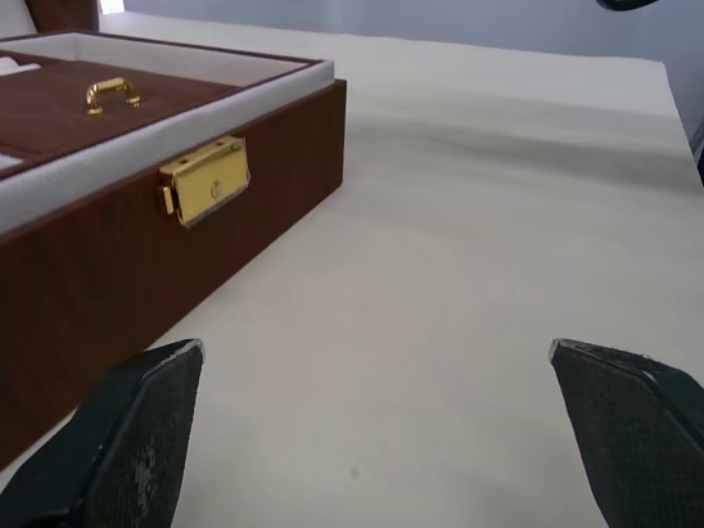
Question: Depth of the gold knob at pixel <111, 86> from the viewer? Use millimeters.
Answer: The gold knob at pixel <111, 86> sits about 152 mm away.

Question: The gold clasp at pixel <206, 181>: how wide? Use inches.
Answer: I'd put it at 0.7 in.

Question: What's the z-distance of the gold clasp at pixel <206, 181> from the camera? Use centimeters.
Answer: Somewhere near 15.1 cm.

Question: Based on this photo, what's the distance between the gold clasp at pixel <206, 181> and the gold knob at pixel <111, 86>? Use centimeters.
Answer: I'd say 4.1 cm.

